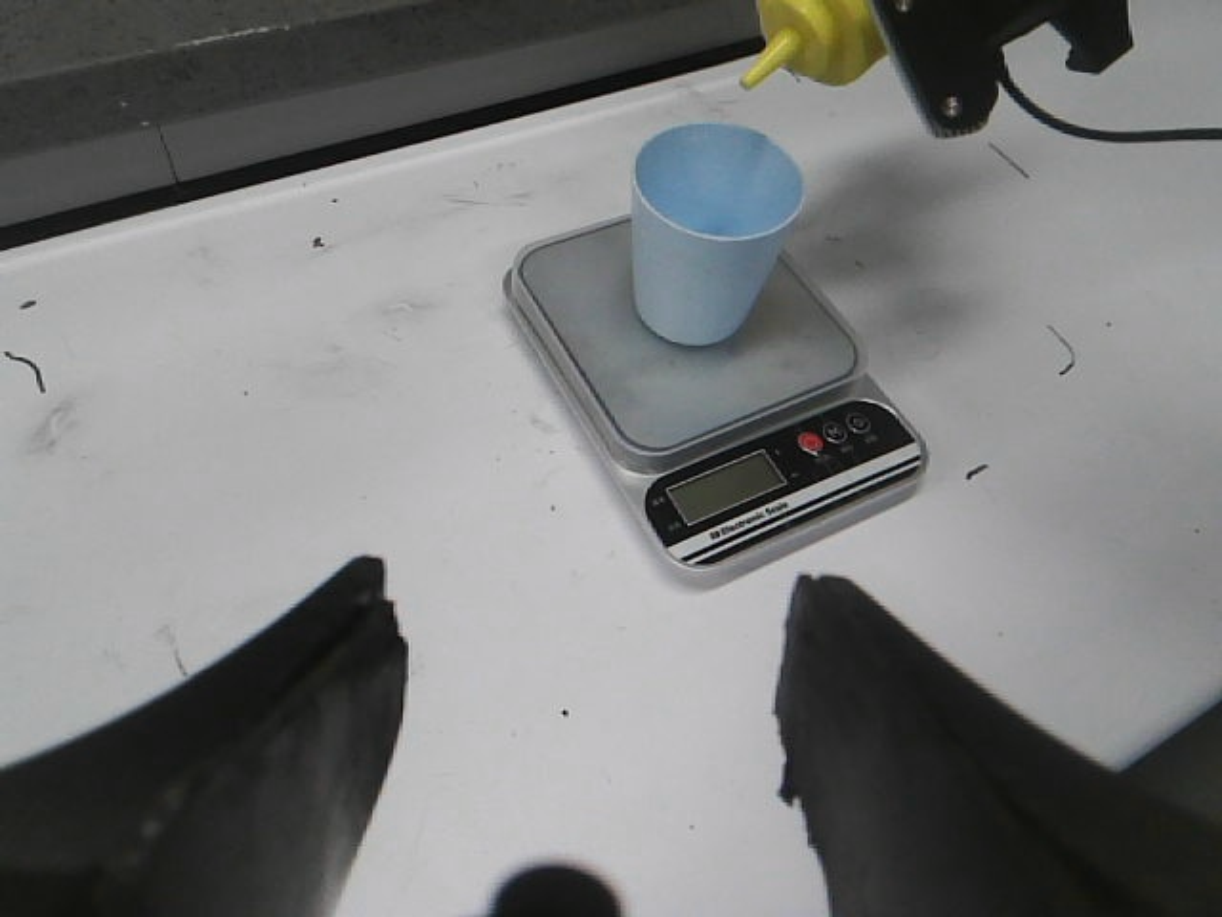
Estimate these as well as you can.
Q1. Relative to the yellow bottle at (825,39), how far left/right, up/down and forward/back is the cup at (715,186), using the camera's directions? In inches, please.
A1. 1.5 to the left; 1.7 down; 2.4 forward

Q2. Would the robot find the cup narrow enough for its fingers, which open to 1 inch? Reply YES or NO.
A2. NO.

